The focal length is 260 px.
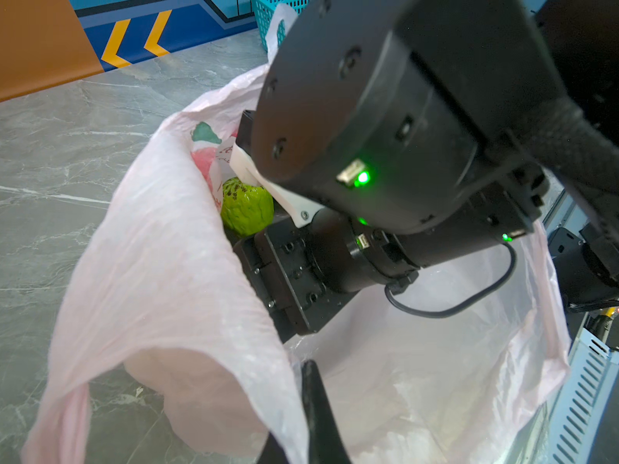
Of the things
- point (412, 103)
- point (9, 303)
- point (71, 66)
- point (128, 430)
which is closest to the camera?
point (412, 103)

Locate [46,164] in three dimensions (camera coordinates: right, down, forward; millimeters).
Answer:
(-378, -91, 362)

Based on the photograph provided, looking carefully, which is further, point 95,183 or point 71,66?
point 71,66

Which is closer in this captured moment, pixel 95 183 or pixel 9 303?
pixel 9 303

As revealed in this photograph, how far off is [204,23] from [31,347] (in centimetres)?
63.9

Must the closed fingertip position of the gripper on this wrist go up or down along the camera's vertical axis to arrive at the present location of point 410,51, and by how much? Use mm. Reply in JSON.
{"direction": "up", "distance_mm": 85}

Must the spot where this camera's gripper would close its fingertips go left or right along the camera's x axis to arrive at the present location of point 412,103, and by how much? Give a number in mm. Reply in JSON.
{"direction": "right", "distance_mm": 27}

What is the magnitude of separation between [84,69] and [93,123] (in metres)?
0.169

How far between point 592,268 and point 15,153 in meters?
0.766

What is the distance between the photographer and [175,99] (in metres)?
0.463

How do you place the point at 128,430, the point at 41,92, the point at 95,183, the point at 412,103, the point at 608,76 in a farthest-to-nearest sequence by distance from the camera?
the point at 41,92 → the point at 95,183 → the point at 128,430 → the point at 608,76 → the point at 412,103

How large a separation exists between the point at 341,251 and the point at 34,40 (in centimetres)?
62.8

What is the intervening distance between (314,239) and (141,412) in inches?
9.26

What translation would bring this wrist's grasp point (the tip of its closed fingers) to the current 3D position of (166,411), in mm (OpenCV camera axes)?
(-131, 108, 149)

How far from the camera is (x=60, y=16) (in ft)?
1.375

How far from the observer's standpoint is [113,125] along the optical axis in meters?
0.414

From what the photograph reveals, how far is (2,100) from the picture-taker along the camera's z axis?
1.424 feet

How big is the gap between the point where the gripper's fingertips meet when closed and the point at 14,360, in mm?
331

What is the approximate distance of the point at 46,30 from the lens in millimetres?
418

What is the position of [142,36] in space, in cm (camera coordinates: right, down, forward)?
(-34.0, -37.2, 51.3)

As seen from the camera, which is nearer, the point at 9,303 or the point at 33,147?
the point at 9,303

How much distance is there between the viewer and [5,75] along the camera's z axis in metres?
0.420

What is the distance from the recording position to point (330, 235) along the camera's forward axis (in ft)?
0.508

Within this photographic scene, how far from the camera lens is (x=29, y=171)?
0.353 meters

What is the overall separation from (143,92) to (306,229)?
0.478 meters

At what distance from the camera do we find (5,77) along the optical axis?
0.422 meters

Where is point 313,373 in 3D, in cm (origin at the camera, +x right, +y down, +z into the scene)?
(0.1, 4.3, 8.5)
